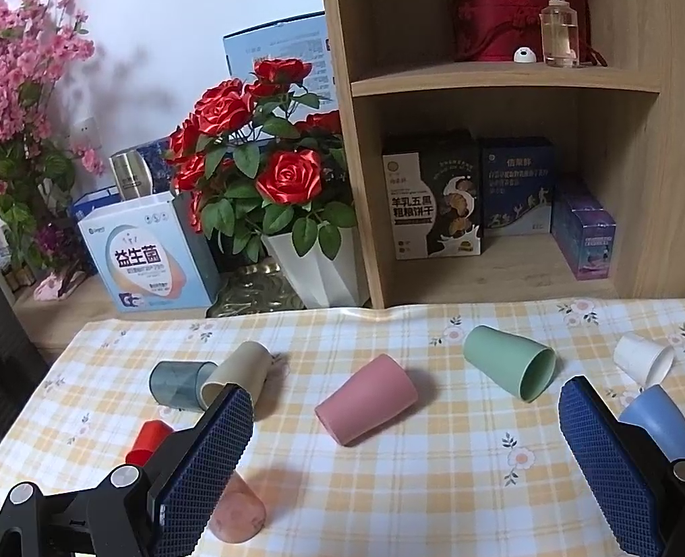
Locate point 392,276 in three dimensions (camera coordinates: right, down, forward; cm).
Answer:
(9.0, -0.4, 75.8)

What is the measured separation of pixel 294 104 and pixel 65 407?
2.126 ft

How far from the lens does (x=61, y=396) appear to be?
0.624m

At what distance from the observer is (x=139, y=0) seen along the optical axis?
0.765 meters

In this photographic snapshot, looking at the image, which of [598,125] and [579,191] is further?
[579,191]

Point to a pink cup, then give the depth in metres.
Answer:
(366, 398), 0.453 metres

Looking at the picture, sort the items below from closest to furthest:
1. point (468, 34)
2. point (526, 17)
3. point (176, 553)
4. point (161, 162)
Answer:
point (176, 553), point (526, 17), point (468, 34), point (161, 162)

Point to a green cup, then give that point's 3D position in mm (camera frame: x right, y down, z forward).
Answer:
(510, 362), at (193, 98, 448)

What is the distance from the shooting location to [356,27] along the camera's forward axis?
0.521 metres

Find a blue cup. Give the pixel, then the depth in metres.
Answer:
(665, 426), 0.309 metres

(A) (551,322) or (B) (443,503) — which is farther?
(A) (551,322)

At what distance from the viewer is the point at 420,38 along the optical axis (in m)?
0.711

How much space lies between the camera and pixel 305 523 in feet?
1.264

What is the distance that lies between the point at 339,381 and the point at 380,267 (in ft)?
0.600

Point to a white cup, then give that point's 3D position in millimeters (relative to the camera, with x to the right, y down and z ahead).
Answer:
(644,357), at (364, 98, 405)

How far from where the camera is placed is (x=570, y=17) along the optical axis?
0.433m

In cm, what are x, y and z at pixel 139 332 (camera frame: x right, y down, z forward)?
(-40.4, 10.5, 75.1)

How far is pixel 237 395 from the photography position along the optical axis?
112mm

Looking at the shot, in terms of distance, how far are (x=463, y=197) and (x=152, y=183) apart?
65.3 cm

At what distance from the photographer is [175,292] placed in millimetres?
832

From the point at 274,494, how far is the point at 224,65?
0.859 m
